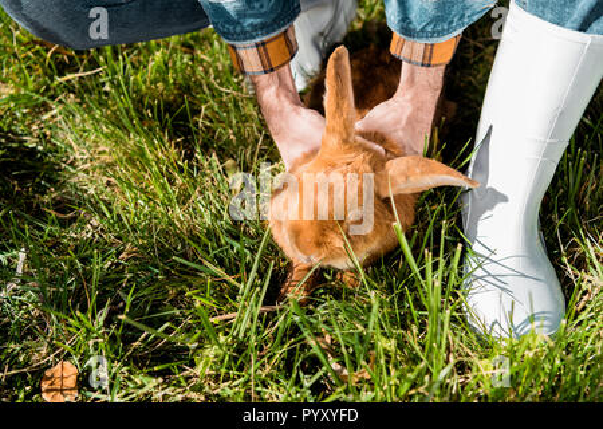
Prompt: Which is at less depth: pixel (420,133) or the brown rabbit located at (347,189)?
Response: The brown rabbit located at (347,189) is in front.

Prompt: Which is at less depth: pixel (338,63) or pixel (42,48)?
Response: Pixel (338,63) is in front.

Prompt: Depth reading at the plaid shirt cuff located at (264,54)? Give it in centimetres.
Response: Roughly 85.4 centimetres.

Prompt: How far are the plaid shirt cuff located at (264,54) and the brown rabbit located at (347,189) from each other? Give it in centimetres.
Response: Best guess: 22.1 centimetres.

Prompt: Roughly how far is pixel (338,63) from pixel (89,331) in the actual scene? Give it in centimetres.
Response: About 42.3 centimetres, straight-line.

